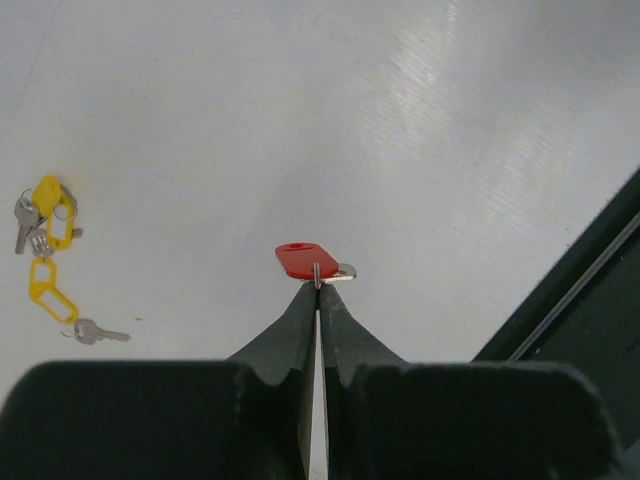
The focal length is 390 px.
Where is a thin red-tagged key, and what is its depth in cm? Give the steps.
Position in the image: (296, 257)
Edge pixels: (280, 262), (337, 262)
Span in the image = 337 - 280 = 57 px
Real span: about 2.6 cm
Distance from the camera = focal length * real span / span in the image = 390 * 2.6 / 57 = 17.8 cm
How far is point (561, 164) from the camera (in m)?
0.30
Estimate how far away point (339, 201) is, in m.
0.32
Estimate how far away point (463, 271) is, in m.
0.33
